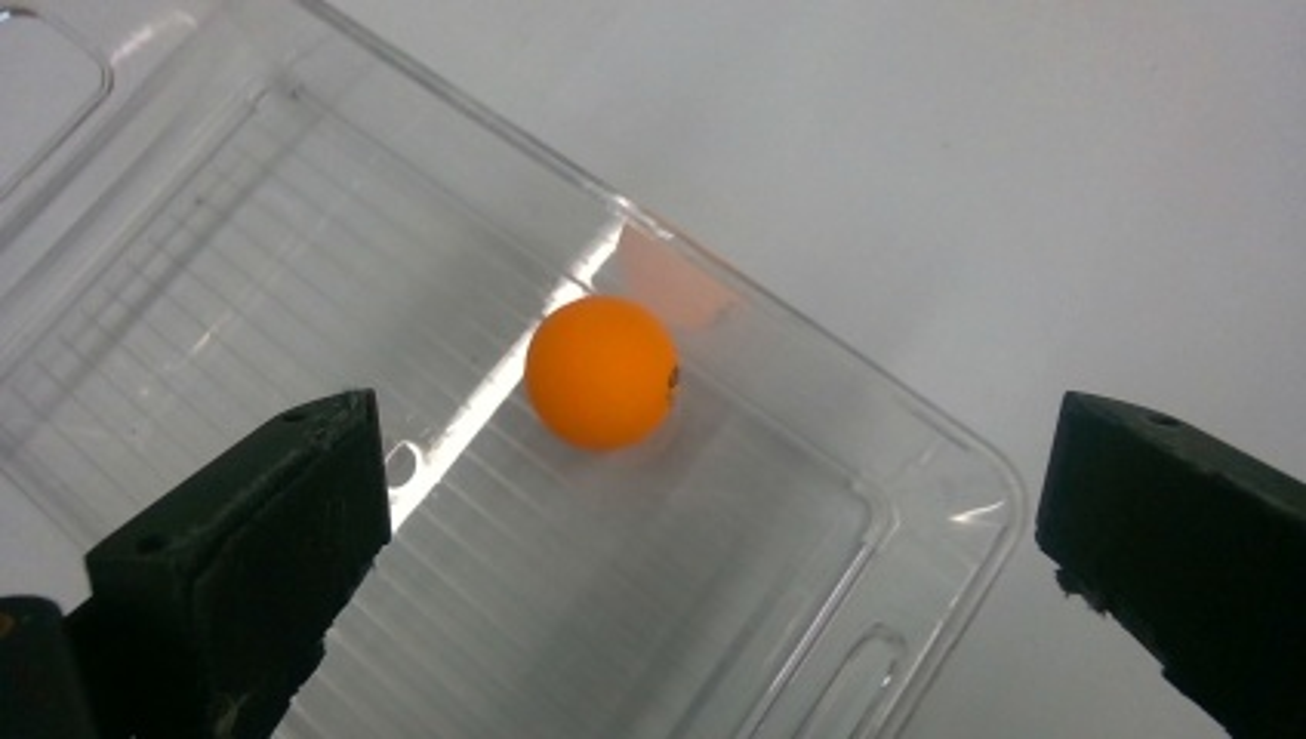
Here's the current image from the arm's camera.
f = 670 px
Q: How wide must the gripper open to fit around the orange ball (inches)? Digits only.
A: 1.5
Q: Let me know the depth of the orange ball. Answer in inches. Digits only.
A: 6.4
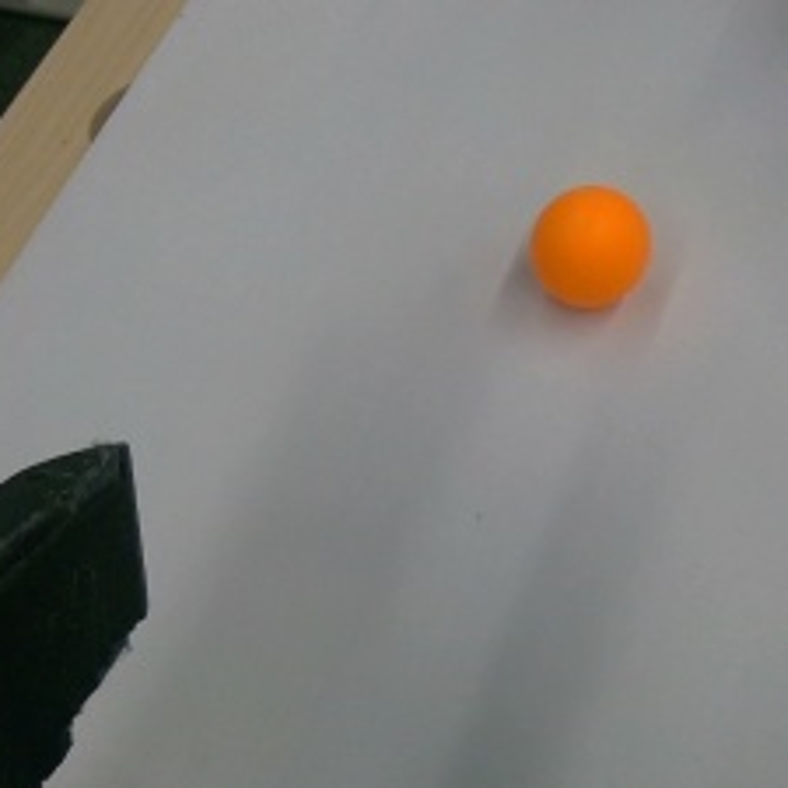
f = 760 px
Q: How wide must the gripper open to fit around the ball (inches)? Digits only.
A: 1.6
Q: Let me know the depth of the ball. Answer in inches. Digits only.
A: 9.6
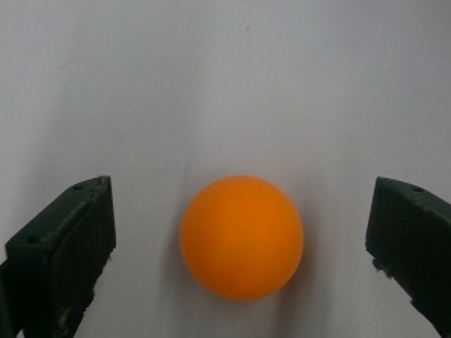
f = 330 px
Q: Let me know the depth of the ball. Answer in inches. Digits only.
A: 3.7
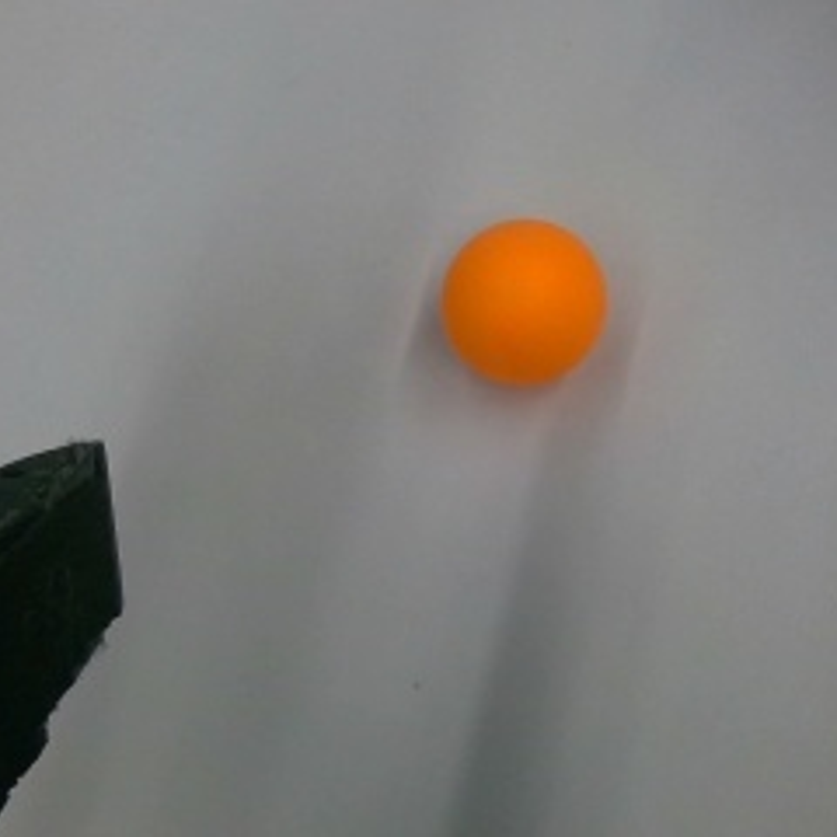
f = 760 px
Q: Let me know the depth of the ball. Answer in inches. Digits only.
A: 6.9
